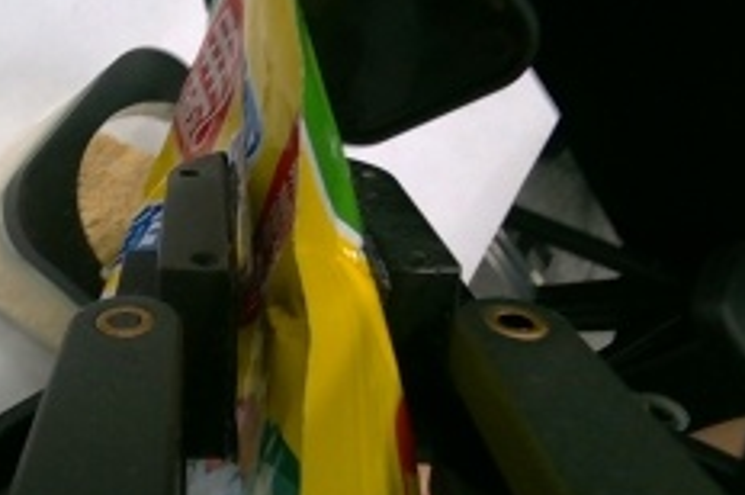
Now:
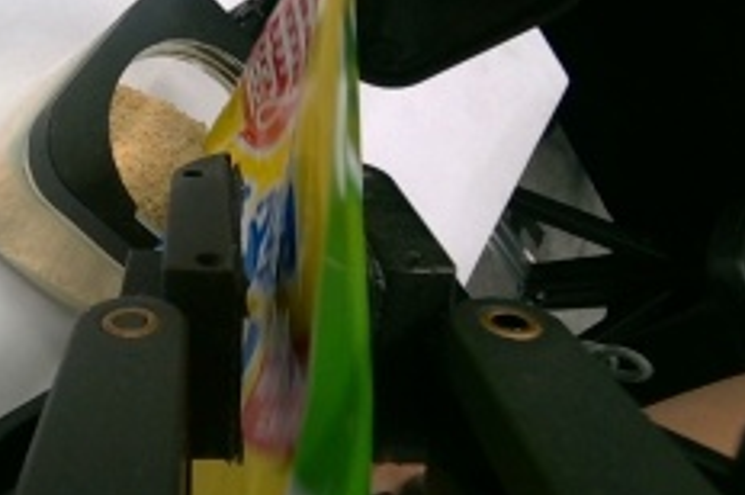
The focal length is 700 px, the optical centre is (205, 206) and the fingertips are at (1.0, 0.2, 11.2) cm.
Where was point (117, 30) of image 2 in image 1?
[92, 92]
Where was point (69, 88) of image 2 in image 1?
[45, 147]
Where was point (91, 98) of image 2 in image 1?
[64, 160]
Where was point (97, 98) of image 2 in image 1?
[69, 160]
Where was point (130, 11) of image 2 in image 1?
[103, 74]
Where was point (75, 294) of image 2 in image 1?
[52, 337]
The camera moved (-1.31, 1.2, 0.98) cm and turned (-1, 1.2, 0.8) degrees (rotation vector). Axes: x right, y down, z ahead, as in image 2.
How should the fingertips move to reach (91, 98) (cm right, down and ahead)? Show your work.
Same point in image 1: (64, 160)
Lens distortion: small
Corrected for the turn = (64, 160) rotated by (1, -1.2, -0.8) degrees = (48, 150)
Shift in y = 150 - 98 = 52 px
Pixels from centre = 150 - 206 = -56 px
Depth = (focal length * move down - pixels from centre * move ahead) / shift = (700 * 1.2 - (-56) * 0.98) / 52 = (840 - (-54.88)) / 52 = 894.88 / 52 = 17.2 cm
Right of the camera = (x - centre x) * depth / focal length = (91 - 205) * 17.2 / 700 = -2.8 cm
Down from the camera = (y - centre y) * depth / focal length = (98 - 206) * 17.2 / 700 = -2.7 cm
Offset = (right, down, depth) - fingertips = (-2.8, -2.7, 17.2) - (1.0, 0.2, 11.2) = (-3.8, -2.9, 6.0) cm
Between the fingers? no
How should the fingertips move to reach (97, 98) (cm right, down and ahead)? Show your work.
Same point in image 1: (69, 160)
Lens distortion: small
Corrected for the turn = (69, 160) rotated by (1, -1.2, -0.8) degrees = (53, 150)
Shift in y = 150 - 98 = 52 px
Pixels from centre = 150 - 206 = -56 px
Depth = (focal length * move down - pixels from centre * move ahead) / shift = (700 * 1.2 - (-56) * 0.98) / 52 = (840 - (-54.88)) / 52 = 894.88 / 52 = 17.2 cm
Right of the camera = (x - centre x) * depth / focal length = (97 - 205) * 17.2 / 700 = -2.7 cm
Down from the camera = (y - centre y) * depth / focal length = (98 - 206) * 17.2 / 700 = -2.7 cm
Offset = (right, down, depth) - fingertips = (-2.7, -2.7, 17.2) - (1.0, 0.2, 11.2) = (-3.7, -2.9, 6.0) cm
Between the fingers? no
